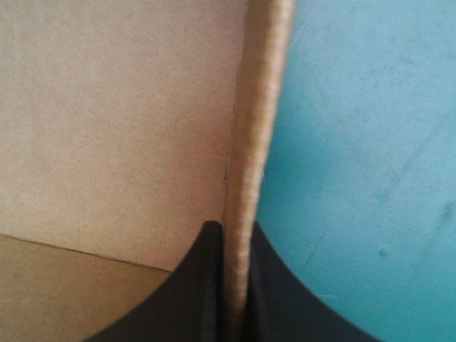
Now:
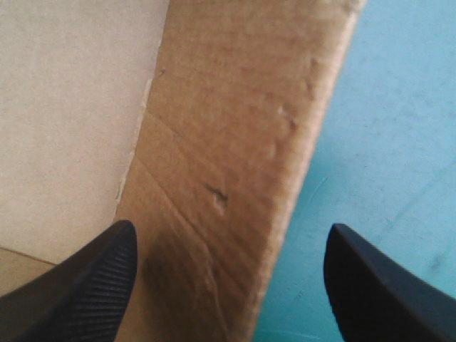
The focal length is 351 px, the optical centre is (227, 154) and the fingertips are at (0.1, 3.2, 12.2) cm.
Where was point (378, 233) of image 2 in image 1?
[385, 187]
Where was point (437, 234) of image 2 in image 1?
[446, 182]
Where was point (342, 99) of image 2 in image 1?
[335, 53]
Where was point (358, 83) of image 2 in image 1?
[349, 34]
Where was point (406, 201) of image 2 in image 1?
[411, 151]
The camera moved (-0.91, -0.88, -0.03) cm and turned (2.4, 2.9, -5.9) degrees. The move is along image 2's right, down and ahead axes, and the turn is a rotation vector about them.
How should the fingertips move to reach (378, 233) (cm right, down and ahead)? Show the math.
Match in image 1: (385, 187)
Lens distortion: small
Without the rotation = (385, 187) rotated by (-2.4, -2.9, 5.9) degrees = (360, 216)
Parallax in x = 360 - 378 = -18 px
Pixels from centre = 360 - 227 = 133 px
Depth = (focal length × move right - pixels from centre × move ahead) / parallax = (351 × (-0.91) - 133 × (-0.03)) / (-18) = (-319.41 - (-3.99)) / (-18) = -315.42 / (-18) = 17.5 cm
Right of the camera = (x - centre x) × depth / focal length = (378 - 227) × 17.5 / 351 = 7.5 cm
Down from the camera = (y - centre y) × depth / focal length = (233 - 154) × 17.5 / 351 = 3.9 cm
Offset = (right, down, depth) - fingertips = (7.5, 3.9, 17.5) - (0.1, 3.2, 12.2) = (7.4, 0.7, 5.3) cm
Between the fingers? no
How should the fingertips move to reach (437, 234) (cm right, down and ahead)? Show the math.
Match in image 1: (446, 182)
Lens distortion: small
Without the rotation = (446, 182) rotated by (-2.4, -2.9, 5.9) degrees = (419, 217)
Parallax in x = 419 - 437 = -18 px
Pixels from centre = 419 - 227 = 192 px
Depth = (focal length × move right - pixels from centre × move ahead) / parallax = (351 × (-0.91) - 192 × (-0.03)) / (-18) = (-319.41 - (-5.76)) / (-18) = -313.65 / (-18) = 17.4 cm
Right of the camera = (x - centre x) × depth / focal length = (437 - 227) × 17.4 / 351 = 10.4 cm
Down from the camera = (y - centre y) × depth / focal length = (234 - 154) × 17.4 / 351 = 4.0 cm
Offset = (right, down, depth) - fingertips = (10.4, 4.0, 17.4) - (0.1, 3.2, 12.2) = (10.3, 0.8, 5.2) cm
Between the fingers? no
